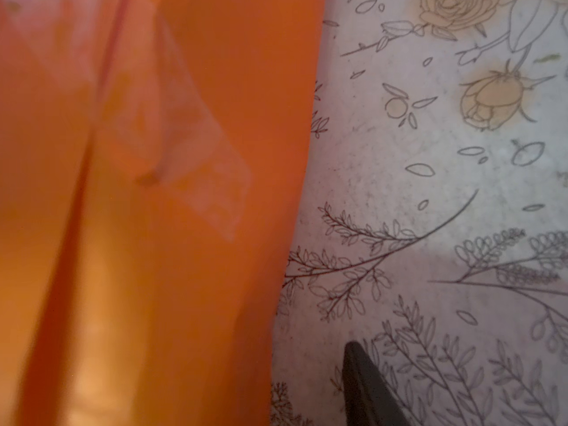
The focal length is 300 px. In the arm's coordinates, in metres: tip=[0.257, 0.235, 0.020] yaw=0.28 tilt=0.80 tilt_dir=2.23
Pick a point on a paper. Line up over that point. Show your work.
Paper: at (509, 244)
Going straight down, the gripper lands at: (308, 354)
Offset right in the picture ≈ 0.065 m
Offset up in the picture ≈ 0.033 m
Picture right, in the arm's axes = (cos(yaw), sin(yaw)) = (cos(0.28), sin(0.28)) = (0.961, 0.276)
Picture up, in the arm's axes = (-sin(yaw), cos(yaw)) = (-0.276, 0.961)
Move = offset right · picture right + offset up · picture up = 0.065 · (0.961, 0.276) + 0.033 · (-0.276, 0.961) = (0.053, 0.050) m
New position = tip + move = (0.257, 0.235) + (0.053, 0.050) = (0.310, 0.285) m
Length of the move = √(0.053² + 0.050²) = 0.073 m
Lined up before the move (within 0.02 m)? 0.073 ≥ 0.02, so no
